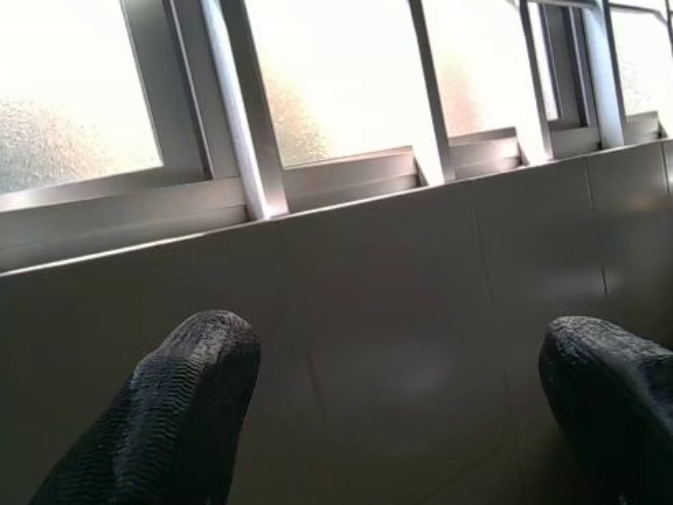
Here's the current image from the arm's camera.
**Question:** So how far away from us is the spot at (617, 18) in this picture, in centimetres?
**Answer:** 81.3 centimetres from the camera.

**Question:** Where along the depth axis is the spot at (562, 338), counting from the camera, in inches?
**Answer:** 3.7 inches.

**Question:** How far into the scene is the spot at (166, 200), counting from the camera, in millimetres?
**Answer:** I'd estimate 399 millimetres.

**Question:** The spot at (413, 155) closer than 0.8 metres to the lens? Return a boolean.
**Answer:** True

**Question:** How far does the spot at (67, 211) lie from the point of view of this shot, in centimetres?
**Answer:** Depth: 36.1 centimetres.

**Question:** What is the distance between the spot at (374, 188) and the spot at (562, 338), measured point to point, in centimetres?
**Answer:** About 42.1 centimetres, straight-line.

